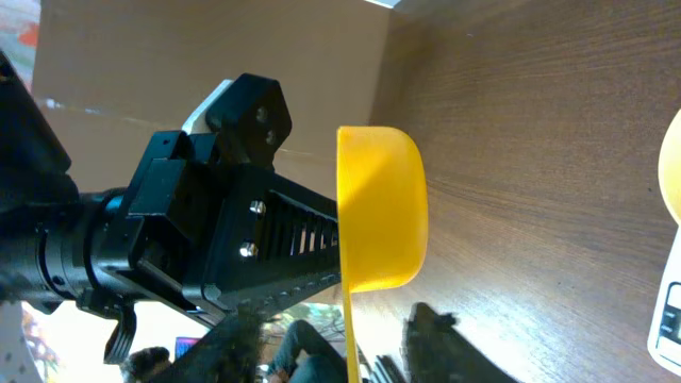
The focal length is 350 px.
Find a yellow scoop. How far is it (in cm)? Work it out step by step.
Pixel: (381, 179)
Opposite edges: (340, 255), (424, 252)
Apparent span = √((424 - 340)² + (255 - 252)²) = 84 px
Real span ≈ 3.0 cm
Depth = focal length · real span / apparent span = 350 · 3.0 / 84 = 12.5 cm
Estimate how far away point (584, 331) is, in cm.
31.0
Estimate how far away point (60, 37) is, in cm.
73.4
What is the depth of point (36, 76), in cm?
73.8
